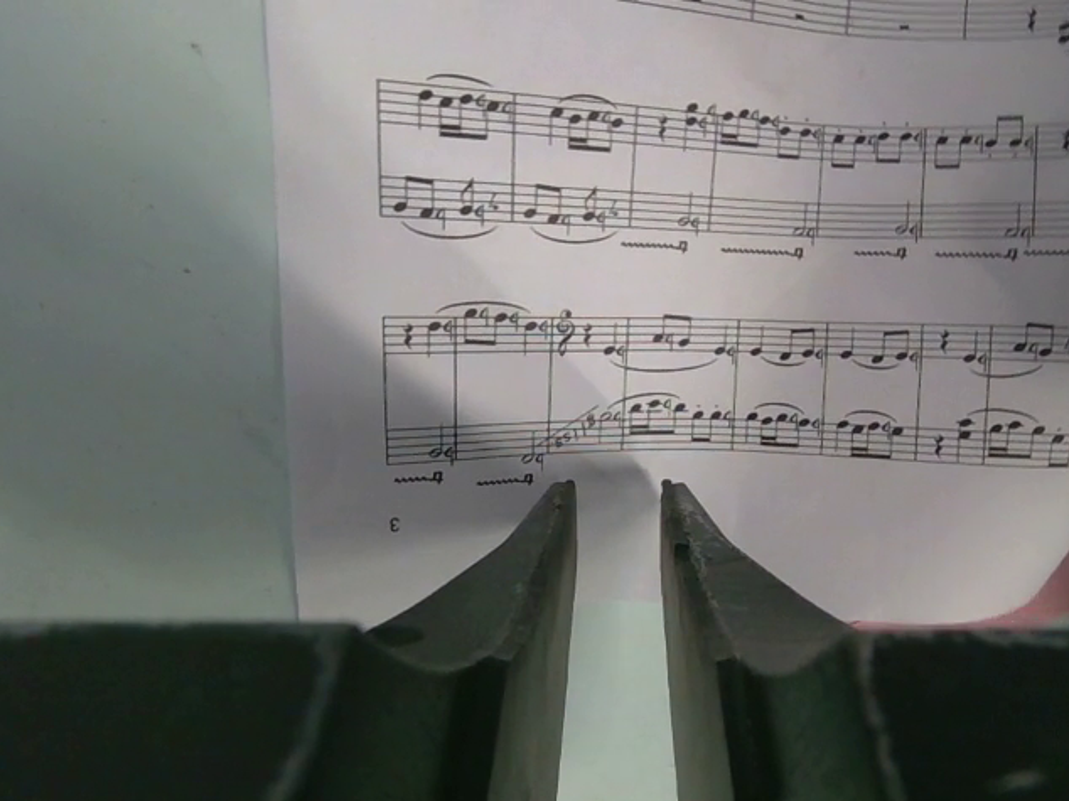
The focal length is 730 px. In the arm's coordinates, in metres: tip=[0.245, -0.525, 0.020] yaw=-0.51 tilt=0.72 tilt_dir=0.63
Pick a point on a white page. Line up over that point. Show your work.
White page: pixel (875, 194)
Going straight down, the gripper lands at: (611, 492)
Offset right in the picture ≈ 0.059 m
Offset up in the picture ≈ 0.060 m
Picture right, in the arm's axes = (cos(yaw), sin(yaw)) = (cos(-0.51), sin(-0.51)) = (0.873, -0.488)
Picture up, in the arm's axes = (-sin(yaw), cos(yaw)) = (0.488, 0.873)
Move = offset right · picture right + offset up · picture up = 0.059 · (0.873, -0.488) + 0.060 · (0.488, 0.873) = (0.081, 0.024) m
Target = tip + move = (0.245, -0.525) + (0.081, 0.024) = (0.326, -0.501) m
Distance to move = √(0.081² + 0.024²) = 0.084 m
Lined up before the move (within 0.02 m)? 0.084 ≥ 0.02, so no
